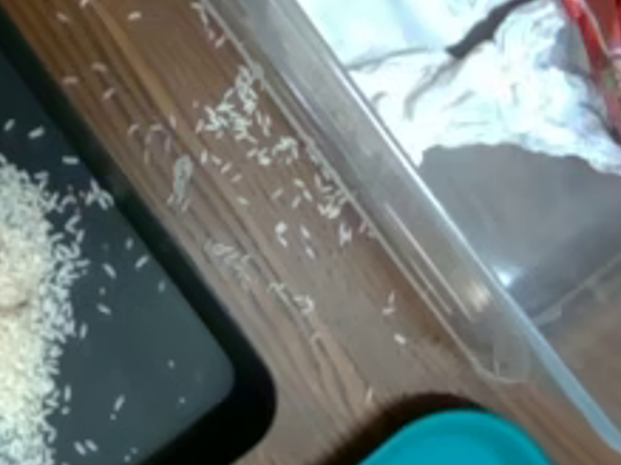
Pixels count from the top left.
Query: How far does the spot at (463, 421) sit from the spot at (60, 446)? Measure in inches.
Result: 7.3 in
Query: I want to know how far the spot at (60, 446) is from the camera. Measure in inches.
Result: 15.9 in
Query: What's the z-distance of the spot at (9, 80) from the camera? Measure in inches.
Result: 15.0 in
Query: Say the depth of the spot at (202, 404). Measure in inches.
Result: 16.5 in
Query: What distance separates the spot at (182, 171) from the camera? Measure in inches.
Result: 16.1 in
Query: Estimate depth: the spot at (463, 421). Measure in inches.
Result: 17.6 in
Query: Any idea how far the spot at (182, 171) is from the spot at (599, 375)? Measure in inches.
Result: 7.8 in
